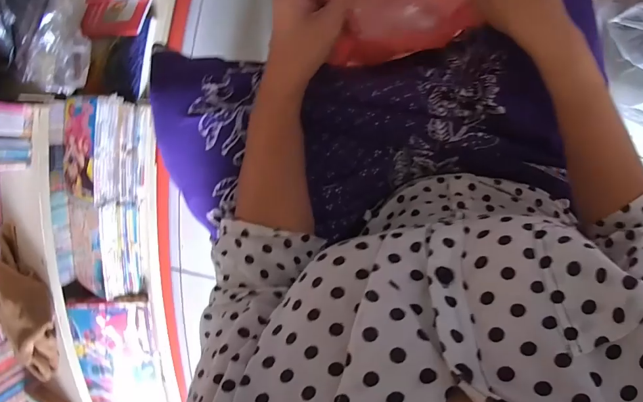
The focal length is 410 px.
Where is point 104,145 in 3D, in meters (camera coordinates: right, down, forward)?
(-0.382, -0.086, 0.625)

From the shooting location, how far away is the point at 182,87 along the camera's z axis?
370mm

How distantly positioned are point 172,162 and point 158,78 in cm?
8.5

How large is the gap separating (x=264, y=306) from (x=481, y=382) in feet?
0.577

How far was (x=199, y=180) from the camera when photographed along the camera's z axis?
0.396 meters

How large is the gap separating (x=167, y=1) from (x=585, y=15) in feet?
2.256

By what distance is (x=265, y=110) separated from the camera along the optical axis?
347mm

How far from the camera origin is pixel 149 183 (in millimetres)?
734

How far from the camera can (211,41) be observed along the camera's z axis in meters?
0.792

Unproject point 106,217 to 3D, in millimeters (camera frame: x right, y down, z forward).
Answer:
(-392, 33, 655)

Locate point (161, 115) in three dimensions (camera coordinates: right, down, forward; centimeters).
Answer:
(-16.3, -8.0, 37.7)

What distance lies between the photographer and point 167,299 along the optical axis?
0.857m

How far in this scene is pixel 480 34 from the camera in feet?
1.320

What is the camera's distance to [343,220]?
1.441 feet

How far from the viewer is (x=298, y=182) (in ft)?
1.256
